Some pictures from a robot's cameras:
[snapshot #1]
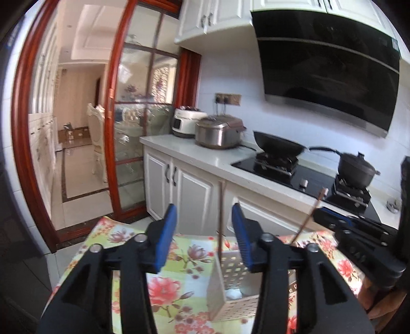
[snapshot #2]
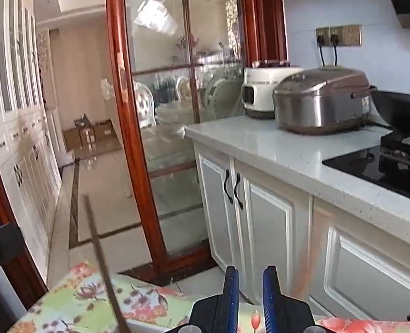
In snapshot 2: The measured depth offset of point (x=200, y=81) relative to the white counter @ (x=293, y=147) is 26.1 inches.
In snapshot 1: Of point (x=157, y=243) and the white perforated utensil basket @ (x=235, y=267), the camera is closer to point (x=157, y=243).
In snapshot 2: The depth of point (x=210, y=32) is 56.0 inches.
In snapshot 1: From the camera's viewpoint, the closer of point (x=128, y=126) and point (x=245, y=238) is point (x=245, y=238).
